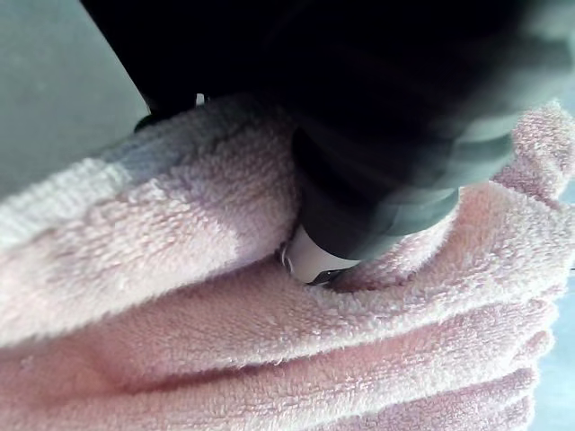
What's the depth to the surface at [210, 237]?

8.4 centimetres.

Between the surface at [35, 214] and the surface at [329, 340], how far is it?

8.9 centimetres.

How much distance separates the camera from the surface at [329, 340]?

8.1 centimetres.

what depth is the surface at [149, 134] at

7.8 centimetres.

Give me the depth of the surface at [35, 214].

7.3 centimetres.

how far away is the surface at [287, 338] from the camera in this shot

8.1 centimetres.

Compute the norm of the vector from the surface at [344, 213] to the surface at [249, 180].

3.1 centimetres.

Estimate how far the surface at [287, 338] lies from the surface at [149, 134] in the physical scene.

7.2 centimetres.

